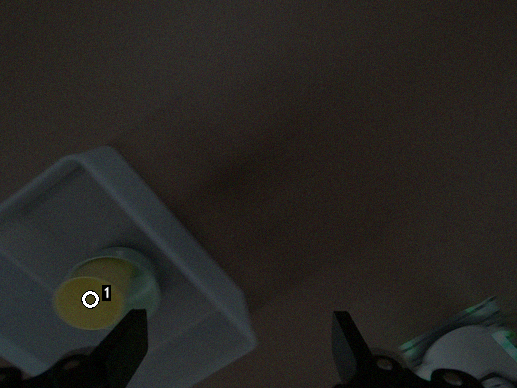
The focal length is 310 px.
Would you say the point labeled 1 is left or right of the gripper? left
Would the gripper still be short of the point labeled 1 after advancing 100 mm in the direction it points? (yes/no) yes
